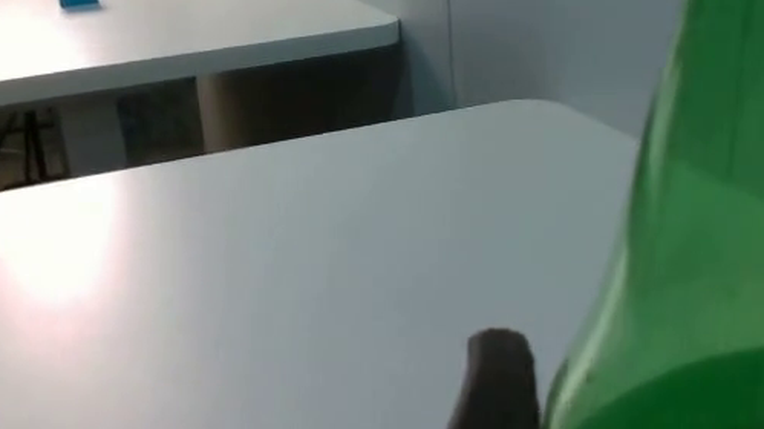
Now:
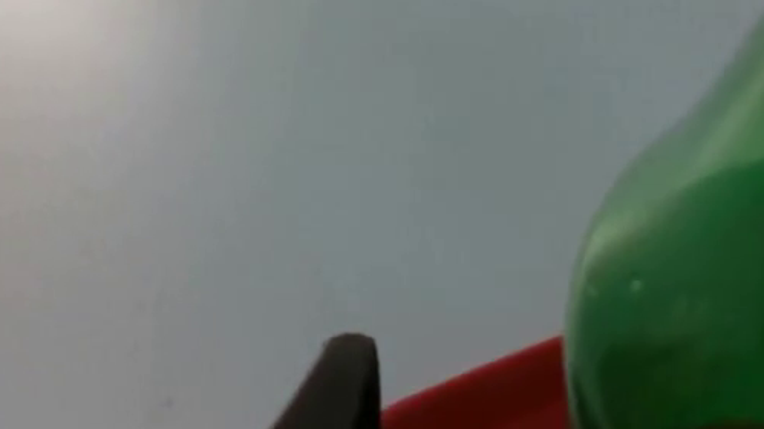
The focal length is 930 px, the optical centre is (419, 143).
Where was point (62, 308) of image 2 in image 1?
out of view
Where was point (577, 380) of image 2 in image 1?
out of view
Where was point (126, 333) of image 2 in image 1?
out of view
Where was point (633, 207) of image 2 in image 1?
out of view
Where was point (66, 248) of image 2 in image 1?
out of view
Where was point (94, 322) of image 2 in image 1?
out of view
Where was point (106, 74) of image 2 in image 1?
[133, 413]
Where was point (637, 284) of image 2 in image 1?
out of view
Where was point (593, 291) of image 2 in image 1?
out of view
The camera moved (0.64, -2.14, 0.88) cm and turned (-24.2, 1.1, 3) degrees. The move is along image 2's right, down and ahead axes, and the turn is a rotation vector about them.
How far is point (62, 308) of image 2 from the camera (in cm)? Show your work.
Match in image 1: out of view, so can't triangulate
Depth: about 29.4 cm
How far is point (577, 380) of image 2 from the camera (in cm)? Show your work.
Match in image 1: out of view, so can't triangulate
Depth: about 26.2 cm
